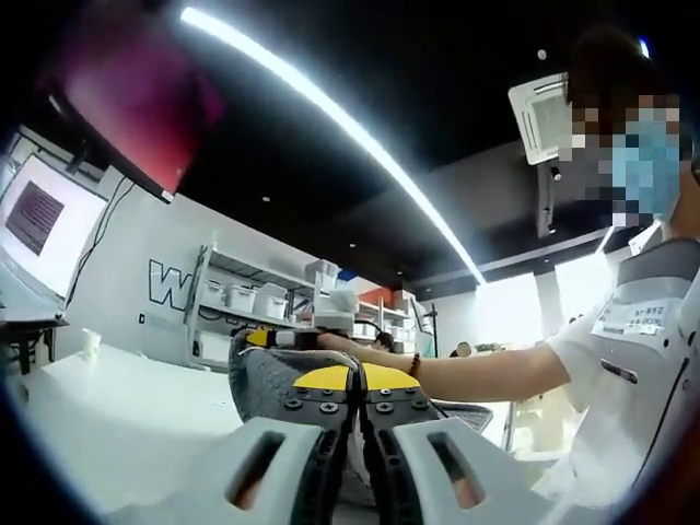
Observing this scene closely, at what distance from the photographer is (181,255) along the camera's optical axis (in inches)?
87.85

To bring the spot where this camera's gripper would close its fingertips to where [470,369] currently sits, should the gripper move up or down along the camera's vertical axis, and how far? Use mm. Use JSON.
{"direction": "down", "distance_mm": 86}

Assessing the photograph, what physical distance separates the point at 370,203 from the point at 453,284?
370.0cm

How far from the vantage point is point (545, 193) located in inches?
101.02

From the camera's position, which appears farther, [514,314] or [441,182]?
[514,314]

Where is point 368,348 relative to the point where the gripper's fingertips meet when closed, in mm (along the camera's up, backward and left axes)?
(-75, -195, -23)

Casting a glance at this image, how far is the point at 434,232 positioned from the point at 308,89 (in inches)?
121.78

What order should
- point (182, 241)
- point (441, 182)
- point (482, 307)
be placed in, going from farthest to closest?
1. point (482, 307)
2. point (441, 182)
3. point (182, 241)

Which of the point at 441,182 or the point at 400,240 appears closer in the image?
the point at 441,182

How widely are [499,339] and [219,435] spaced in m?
6.029

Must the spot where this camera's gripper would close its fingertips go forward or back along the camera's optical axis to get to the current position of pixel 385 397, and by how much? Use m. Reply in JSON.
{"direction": "back", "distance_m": 0.046}

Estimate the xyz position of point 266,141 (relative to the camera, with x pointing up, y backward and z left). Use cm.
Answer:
(130.3, -213.8, 94.6)

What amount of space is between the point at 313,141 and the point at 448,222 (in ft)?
8.328

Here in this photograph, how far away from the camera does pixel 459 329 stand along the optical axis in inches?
209.30

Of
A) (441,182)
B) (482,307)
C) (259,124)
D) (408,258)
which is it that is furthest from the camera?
(482,307)

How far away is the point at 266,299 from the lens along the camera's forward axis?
2414 millimetres

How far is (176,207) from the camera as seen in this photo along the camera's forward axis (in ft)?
7.353

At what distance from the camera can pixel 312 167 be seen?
2.537 metres

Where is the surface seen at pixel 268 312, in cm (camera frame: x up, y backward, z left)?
(-55.4, -238.8, 93.7)

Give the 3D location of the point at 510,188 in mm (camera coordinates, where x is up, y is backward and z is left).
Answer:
(1066, -2681, -2279)

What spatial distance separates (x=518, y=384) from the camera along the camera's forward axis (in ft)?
0.673

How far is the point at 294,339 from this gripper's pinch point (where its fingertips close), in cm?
22.8

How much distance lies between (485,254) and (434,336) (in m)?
3.128

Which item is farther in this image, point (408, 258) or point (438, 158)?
point (408, 258)

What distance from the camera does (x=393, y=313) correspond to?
176.72 inches

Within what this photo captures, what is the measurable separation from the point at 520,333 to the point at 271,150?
6.205m

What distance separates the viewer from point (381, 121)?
6.872 feet
